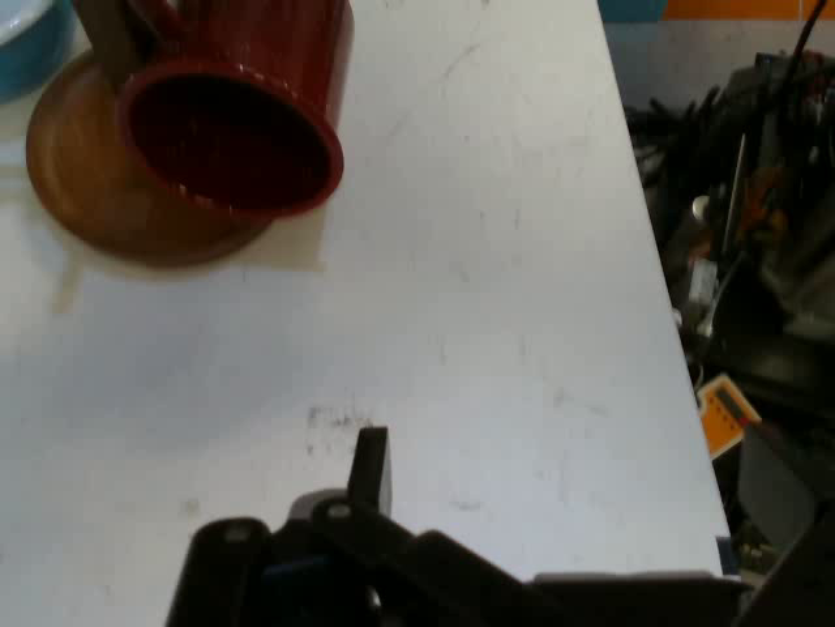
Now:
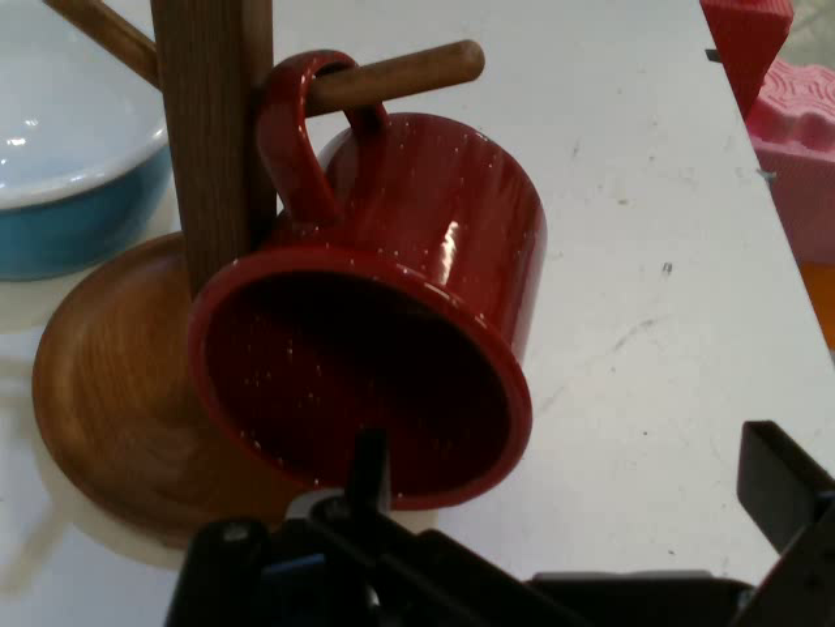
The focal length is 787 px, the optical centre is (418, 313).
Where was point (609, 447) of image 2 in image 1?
[442, 152]
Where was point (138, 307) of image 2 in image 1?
[84, 110]
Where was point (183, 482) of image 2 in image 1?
[149, 226]
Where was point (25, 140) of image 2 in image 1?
out of view
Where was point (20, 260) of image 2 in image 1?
out of view
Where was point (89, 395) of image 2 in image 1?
[69, 180]
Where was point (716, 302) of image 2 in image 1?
[526, 22]
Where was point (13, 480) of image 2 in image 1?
[38, 245]
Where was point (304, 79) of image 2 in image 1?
out of view
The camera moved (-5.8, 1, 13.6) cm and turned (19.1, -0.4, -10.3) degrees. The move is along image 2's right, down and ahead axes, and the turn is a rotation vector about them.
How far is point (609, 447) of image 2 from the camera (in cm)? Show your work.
In image 1: (442, 152)
Lens distortion: small
Without the rotation = (442, 152) rotated by (-19.1, 0.4, 10.3) degrees = (452, 423)
Parallax in x = 452 - 609 = -157 px
Pixels from centre = 452 - 418 = 34 px
Depth = (focal length · move right - pixels from centre · move ahead) / parallax = (787 · (-5.8) - 34 · 13.6) / (-157) = (-4564.6 - 462.4) / (-157) = -5027 / (-157) = 32.0 cm
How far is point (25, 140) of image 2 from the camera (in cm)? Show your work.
In image 1: out of view, so can't triangulate
Depth by eye ≈ 37.7 cm
